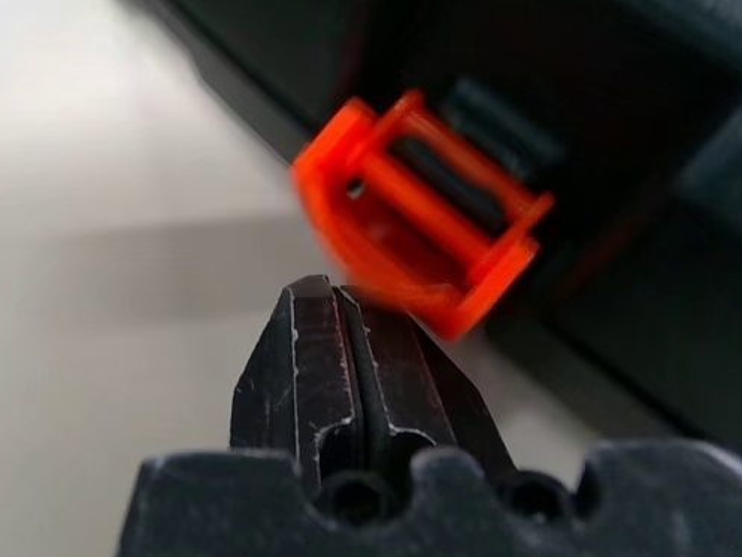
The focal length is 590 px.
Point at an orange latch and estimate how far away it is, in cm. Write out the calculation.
Position in the image: (427, 217)
Edges: (317, 135), (511, 284)
Size in the image = √((511 - 317)² + (284 - 135)²) = 245 px
Real size ≈ 3.2 cm
Depth = focal length × real size / size in the image = 590 × 3.2 / 245 = 7.7 cm
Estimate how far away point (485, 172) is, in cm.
7.5
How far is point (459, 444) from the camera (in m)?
0.062
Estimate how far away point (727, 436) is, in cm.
7.3
